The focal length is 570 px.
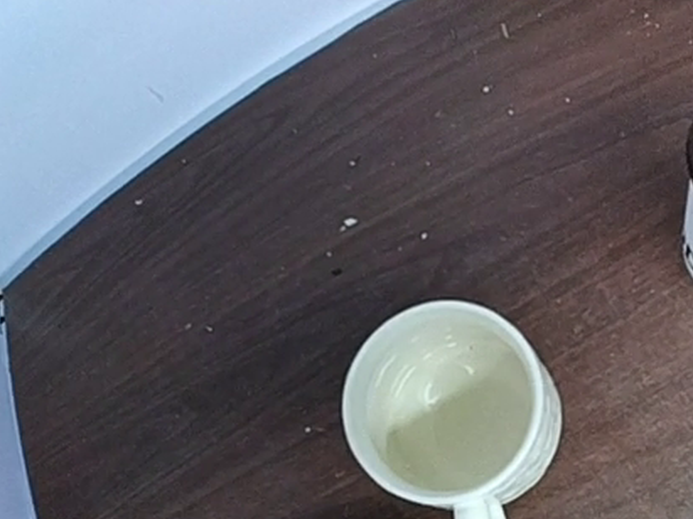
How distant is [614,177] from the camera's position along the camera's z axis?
0.330 meters

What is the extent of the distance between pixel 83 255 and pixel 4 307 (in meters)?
0.130

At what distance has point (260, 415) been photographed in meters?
0.361

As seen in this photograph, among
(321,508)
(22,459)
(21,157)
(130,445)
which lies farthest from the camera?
(21,157)

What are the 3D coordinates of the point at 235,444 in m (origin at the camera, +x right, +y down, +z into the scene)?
(-0.076, 0.122, 0.361)

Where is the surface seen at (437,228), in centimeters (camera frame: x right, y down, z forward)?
(5.9, -2.0, 36.3)

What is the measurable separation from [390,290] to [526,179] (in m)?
0.114

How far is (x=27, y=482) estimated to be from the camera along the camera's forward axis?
16.74 inches

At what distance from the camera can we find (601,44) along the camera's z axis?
371 millimetres

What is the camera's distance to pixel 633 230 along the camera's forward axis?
0.313 metres

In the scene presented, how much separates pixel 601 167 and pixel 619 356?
0.124 meters

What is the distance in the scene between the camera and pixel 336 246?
0.388 metres

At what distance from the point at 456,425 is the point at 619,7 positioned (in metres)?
0.337

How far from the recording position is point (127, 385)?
0.416 metres

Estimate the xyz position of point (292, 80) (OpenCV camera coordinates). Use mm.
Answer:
(-48, -154, 471)

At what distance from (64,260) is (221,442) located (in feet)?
0.868

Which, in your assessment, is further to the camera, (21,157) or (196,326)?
(21,157)

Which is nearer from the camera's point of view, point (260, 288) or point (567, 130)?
point (567, 130)

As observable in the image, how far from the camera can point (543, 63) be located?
15.09 inches

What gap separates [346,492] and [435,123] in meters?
0.257

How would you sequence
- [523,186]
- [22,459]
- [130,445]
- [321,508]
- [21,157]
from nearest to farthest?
1. [321,508]
2. [523,186]
3. [130,445]
4. [22,459]
5. [21,157]

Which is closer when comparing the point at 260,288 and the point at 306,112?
the point at 260,288

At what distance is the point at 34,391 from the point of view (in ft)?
1.508
